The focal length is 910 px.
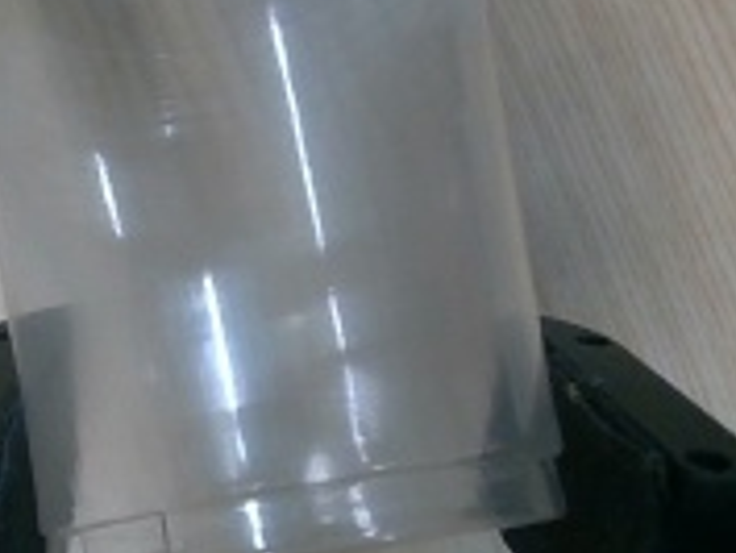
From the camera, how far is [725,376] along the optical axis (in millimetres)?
196

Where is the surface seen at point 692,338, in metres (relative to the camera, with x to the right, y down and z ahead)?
(0.063, 0.013, 0.196)

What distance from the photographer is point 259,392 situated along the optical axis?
0.074m

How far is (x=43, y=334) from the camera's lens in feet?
0.249

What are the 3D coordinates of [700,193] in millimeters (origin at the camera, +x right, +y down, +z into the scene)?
(65, -16, 200)

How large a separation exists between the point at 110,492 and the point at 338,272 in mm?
27

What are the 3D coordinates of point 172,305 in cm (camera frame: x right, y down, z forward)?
(-1.6, 0.2, 7.4)

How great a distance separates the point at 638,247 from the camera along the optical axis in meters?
0.196

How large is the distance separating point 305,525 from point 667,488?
2.8cm

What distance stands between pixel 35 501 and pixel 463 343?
40mm

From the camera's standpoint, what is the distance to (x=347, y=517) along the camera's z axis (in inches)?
2.99

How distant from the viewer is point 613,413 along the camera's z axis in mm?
85

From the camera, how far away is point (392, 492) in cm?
7.7

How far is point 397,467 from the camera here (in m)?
0.078

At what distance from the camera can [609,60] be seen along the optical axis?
0.655 feet

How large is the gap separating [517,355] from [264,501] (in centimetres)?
2.7

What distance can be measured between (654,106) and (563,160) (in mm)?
22
